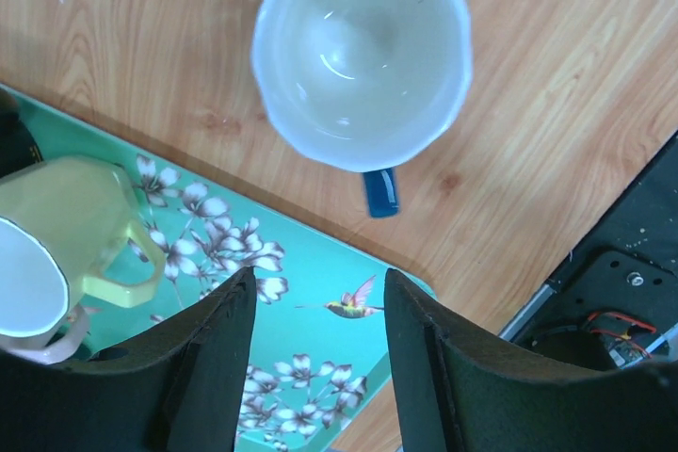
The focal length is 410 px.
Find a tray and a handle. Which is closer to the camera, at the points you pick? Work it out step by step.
Tray: pixel (317, 369), depth ≈ 39.8 cm
Handle: pixel (387, 209), depth ≈ 19.7 cm
Depths: 19.7 < 39.8
Closer: handle
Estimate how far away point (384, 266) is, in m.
0.331
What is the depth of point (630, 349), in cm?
35.3
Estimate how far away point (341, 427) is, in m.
0.419
